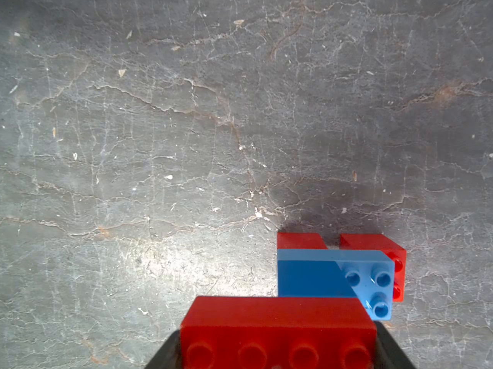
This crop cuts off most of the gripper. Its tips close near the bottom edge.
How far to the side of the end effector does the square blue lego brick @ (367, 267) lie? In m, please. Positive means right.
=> 0.051
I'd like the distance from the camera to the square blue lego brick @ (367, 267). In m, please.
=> 0.144
